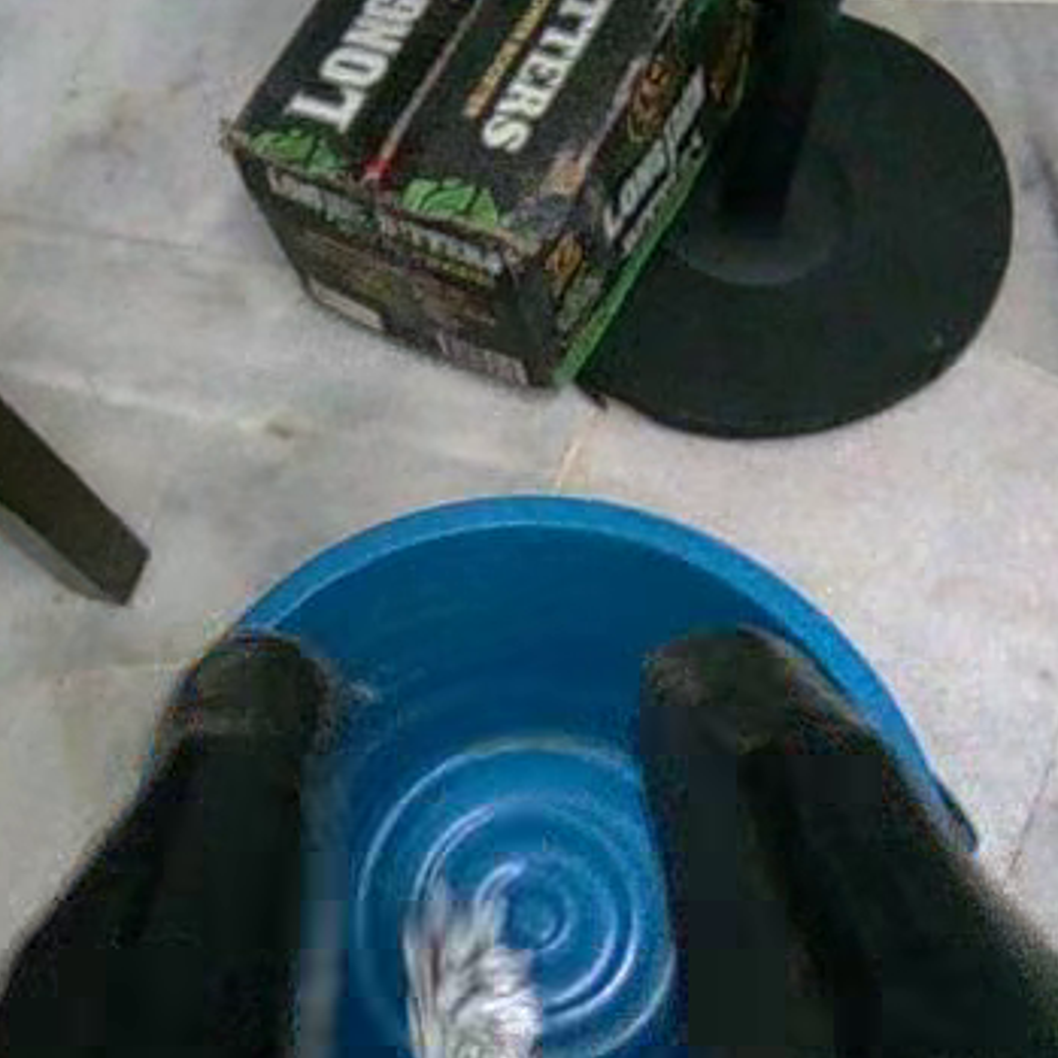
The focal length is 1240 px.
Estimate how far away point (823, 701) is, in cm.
8.3
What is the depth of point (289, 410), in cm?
73.4
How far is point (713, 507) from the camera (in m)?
0.68
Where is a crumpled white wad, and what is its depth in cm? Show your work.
Position in the image: (483, 1050)
Edges: (411, 1048), (539, 999)
Apparent size = sqrt((539 - 411)^2 + (1048 - 999)^2) = 137 px
Physical size: about 6.7 cm
Distance from the camera = focal length * physical size / apparent size = 1240 * 6.7 / 137 = 60.6 cm
